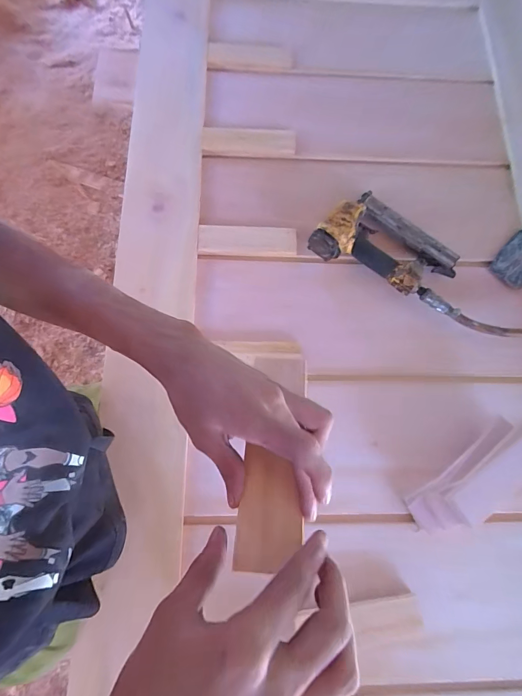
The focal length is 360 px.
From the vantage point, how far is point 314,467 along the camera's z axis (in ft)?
0.752

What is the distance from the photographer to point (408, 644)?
1.664 feet

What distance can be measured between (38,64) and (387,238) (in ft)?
6.174

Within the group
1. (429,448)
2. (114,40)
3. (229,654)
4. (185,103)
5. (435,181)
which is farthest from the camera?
(114,40)

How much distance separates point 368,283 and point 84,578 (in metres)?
0.582

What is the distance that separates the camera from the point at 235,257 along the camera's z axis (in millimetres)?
654

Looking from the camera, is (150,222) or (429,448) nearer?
(429,448)

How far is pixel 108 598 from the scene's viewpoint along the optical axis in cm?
48.9

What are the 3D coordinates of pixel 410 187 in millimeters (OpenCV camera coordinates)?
(301, -324, 728)

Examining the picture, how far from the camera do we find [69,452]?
36.4cm

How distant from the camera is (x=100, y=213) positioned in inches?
59.44

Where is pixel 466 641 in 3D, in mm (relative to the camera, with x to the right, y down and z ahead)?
(296, 423, 520)

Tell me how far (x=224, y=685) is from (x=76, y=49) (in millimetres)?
2244

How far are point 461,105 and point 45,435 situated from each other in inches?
36.82

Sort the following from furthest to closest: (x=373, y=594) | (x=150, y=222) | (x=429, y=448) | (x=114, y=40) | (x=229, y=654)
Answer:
1. (x=114, y=40)
2. (x=150, y=222)
3. (x=429, y=448)
4. (x=373, y=594)
5. (x=229, y=654)

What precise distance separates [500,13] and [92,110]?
1556 millimetres

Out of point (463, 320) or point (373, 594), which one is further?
point (463, 320)

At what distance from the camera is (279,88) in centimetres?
74.1

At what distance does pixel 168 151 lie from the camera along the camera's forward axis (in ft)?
2.345

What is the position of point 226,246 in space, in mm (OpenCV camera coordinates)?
(-63, -182, 648)

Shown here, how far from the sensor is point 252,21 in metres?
0.872

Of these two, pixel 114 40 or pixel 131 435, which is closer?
pixel 131 435

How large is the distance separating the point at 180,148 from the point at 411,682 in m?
0.959
